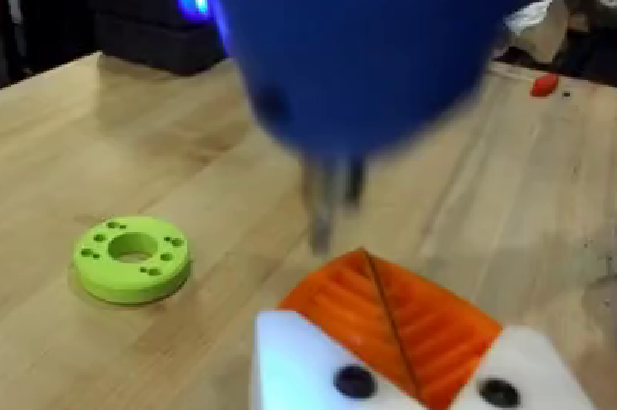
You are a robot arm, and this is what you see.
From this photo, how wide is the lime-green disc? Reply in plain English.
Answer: 8.7 centimetres
